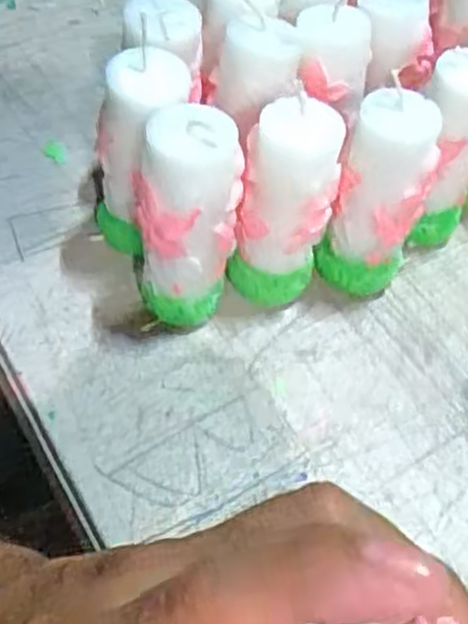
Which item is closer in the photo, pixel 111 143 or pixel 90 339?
pixel 111 143

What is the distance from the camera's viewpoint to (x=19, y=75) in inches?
18.35

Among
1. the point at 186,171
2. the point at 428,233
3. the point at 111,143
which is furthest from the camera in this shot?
the point at 428,233

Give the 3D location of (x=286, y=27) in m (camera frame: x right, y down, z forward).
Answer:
(0.025, -0.135, 0.340)

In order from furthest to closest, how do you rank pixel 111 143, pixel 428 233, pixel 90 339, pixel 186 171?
pixel 428 233, pixel 90 339, pixel 111 143, pixel 186 171

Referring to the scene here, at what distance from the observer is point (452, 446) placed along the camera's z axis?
0.339 m

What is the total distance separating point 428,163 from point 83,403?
18.7 cm

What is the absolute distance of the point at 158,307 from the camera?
13.73 inches

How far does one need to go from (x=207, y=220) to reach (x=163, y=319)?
0.070 m

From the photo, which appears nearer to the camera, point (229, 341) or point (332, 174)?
point (332, 174)

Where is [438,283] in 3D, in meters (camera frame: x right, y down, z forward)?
(0.109, -0.015, 0.389)

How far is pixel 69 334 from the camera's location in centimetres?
35.6

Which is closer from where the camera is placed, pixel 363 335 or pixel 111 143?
pixel 111 143

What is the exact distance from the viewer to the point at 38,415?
0.335 metres

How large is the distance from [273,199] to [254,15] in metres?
0.092

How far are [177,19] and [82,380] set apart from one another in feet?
0.571

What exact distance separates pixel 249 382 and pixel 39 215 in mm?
149

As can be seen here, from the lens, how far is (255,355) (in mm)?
357

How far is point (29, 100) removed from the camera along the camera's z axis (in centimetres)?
45.3

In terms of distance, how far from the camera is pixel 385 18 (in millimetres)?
350

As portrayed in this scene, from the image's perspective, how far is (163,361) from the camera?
349 mm

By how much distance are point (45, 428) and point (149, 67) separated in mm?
165

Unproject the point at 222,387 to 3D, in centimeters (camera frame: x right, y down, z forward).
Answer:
(-0.5, 3.5, 34.9)
